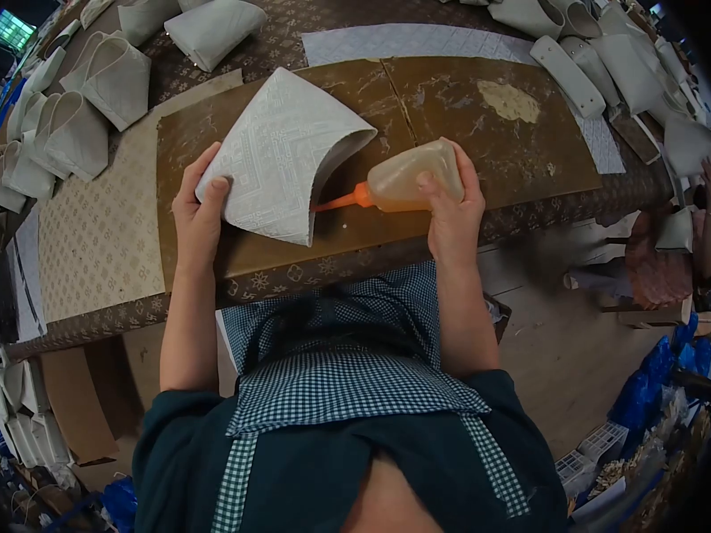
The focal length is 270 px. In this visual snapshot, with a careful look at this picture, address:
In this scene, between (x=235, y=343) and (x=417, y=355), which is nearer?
(x=417, y=355)

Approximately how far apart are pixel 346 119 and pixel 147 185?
34.8cm

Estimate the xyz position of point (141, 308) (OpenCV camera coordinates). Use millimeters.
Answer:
(-344, 69, 338)

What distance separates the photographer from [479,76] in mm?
358

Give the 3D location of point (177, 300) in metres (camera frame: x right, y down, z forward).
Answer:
(-0.218, 0.043, 0.282)

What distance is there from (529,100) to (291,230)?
483 millimetres

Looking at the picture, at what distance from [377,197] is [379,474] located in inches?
10.67

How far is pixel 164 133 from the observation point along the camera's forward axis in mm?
341

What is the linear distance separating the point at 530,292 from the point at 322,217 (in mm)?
1133

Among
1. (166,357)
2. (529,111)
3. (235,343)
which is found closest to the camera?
(166,357)

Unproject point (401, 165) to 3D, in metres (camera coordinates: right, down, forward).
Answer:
(0.050, -0.107, 0.272)

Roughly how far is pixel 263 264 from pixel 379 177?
0.185 m

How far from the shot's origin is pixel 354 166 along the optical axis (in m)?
0.353

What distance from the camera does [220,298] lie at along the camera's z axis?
0.343 meters

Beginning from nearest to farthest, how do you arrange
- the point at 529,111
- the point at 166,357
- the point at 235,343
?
the point at 166,357, the point at 529,111, the point at 235,343

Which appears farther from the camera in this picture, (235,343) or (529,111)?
(235,343)

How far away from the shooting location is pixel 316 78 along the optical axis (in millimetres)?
352

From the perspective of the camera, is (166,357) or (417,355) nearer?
(166,357)

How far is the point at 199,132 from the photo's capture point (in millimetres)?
344

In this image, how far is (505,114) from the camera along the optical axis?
0.357 meters

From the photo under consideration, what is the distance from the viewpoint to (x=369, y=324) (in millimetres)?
512

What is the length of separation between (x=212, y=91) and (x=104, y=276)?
0.388 metres

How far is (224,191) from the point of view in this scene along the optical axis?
0.268 m
